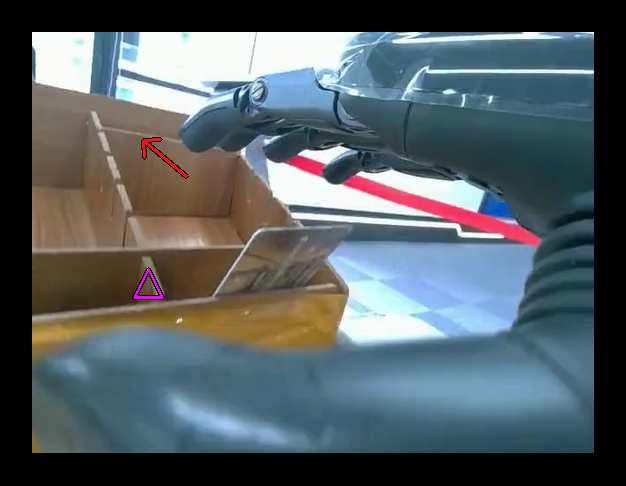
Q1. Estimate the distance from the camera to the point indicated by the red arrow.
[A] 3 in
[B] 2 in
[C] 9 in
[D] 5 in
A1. [C] 9 in

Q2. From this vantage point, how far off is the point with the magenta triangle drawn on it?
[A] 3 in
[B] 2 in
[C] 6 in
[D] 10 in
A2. [C] 6 in

